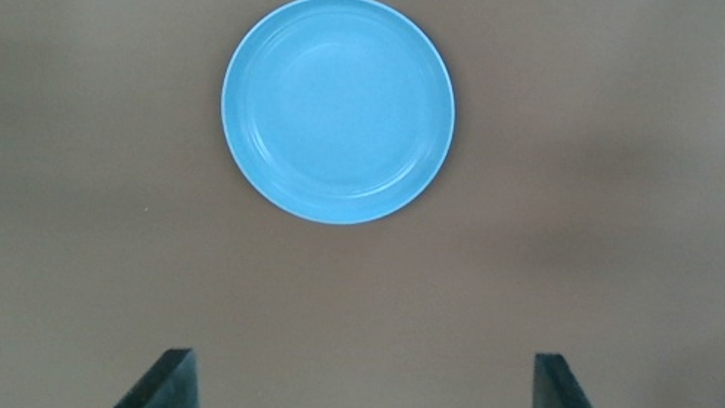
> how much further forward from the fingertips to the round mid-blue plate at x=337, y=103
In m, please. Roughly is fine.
~0.35 metres
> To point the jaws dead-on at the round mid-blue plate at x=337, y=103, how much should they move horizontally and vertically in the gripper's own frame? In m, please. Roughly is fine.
Left: 0.05 metres; up: 0.07 metres
